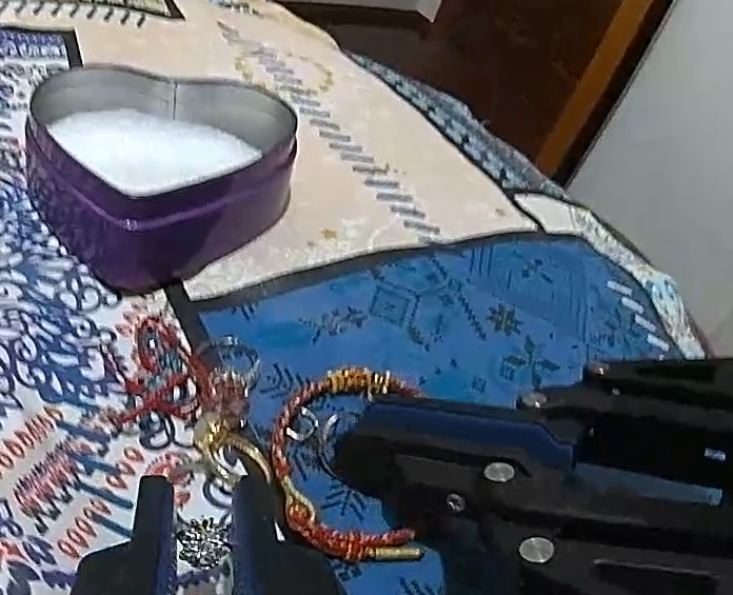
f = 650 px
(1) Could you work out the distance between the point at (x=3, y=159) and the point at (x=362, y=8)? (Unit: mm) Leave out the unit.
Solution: 2054
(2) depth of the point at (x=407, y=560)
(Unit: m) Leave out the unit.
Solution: 0.16
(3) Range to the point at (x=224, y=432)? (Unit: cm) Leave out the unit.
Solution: 17
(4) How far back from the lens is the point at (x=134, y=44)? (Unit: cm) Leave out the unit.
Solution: 31
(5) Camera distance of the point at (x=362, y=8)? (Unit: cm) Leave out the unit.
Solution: 205
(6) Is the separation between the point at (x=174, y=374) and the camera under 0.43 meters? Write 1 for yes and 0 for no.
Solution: 1
